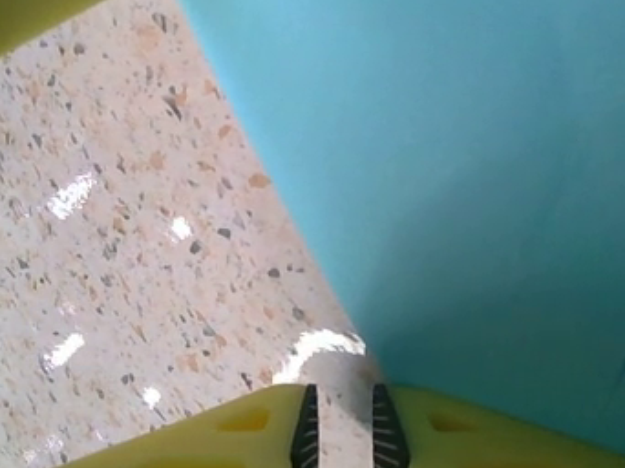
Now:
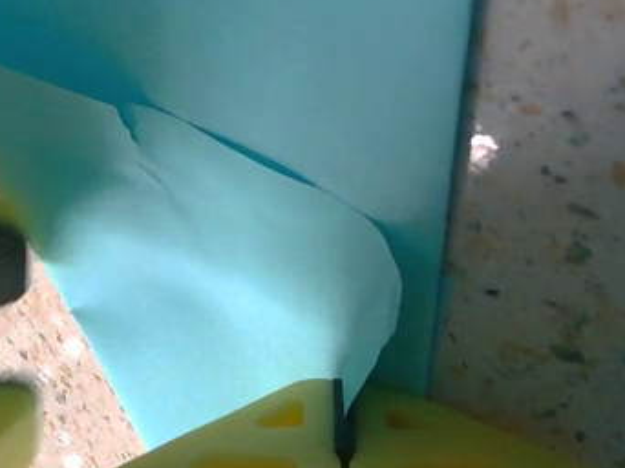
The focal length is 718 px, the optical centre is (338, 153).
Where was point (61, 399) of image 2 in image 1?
[110, 252]
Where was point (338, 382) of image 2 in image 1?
on the gripper
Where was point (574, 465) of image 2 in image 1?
on the gripper
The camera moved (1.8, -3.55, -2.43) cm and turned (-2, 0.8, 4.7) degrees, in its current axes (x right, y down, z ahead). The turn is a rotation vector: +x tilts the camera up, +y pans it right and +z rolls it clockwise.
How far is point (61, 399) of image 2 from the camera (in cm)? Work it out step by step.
Match in image 1: (110, 252)
Lens distortion: small
Corrected for the turn = (110, 252) rotated by (2, -0.8, -4.7) degrees = (108, 246)
Shift in y = 246 - 399 = -153 px
Pixels from centre = 246 - 153 = 93 px
Depth = (focal length * move down - pixels from centre * move ahead) / shift = (718 * (-3.55) - 93 * (-2.43)) / (-153) = (-2548.9 - (-225.99)) / (-153) = -2322.91 / (-153) = 15.2 cm
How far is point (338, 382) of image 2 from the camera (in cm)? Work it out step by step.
Match in image 1: it moves with the camera, so can't triangulate
Estimated depth ~ 8.8 cm
